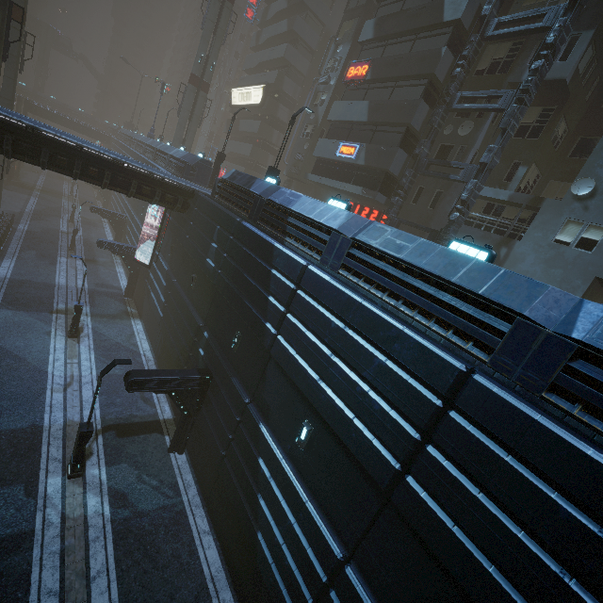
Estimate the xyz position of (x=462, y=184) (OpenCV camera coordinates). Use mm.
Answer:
(10340, -7550, 19406)

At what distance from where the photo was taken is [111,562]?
416 inches

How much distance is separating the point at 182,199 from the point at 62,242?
77.8 feet

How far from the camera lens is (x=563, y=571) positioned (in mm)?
4805

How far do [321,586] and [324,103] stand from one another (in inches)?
1322

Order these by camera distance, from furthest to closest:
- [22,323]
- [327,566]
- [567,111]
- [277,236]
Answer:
[22,323], [567,111], [277,236], [327,566]

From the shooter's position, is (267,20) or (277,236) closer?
(277,236)

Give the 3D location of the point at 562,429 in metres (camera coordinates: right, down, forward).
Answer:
(4.39, 2.15, 5.07)

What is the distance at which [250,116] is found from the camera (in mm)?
43844

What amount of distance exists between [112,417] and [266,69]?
47.0m

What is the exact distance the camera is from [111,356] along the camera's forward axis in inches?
789

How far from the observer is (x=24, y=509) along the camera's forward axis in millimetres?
10938

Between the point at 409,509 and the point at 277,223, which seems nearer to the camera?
the point at 409,509

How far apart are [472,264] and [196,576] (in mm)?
14226

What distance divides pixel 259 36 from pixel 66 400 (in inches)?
1985

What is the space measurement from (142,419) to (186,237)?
440 inches

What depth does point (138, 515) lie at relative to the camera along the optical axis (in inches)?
480

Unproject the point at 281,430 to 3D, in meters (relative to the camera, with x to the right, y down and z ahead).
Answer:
(-0.71, 4.49, 10.52)

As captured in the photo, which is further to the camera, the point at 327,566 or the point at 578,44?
the point at 578,44

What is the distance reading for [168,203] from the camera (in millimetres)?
19547

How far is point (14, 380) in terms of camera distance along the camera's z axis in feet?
51.0

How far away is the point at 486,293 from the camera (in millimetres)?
6625

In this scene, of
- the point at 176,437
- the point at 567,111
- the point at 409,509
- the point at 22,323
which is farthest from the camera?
the point at 22,323
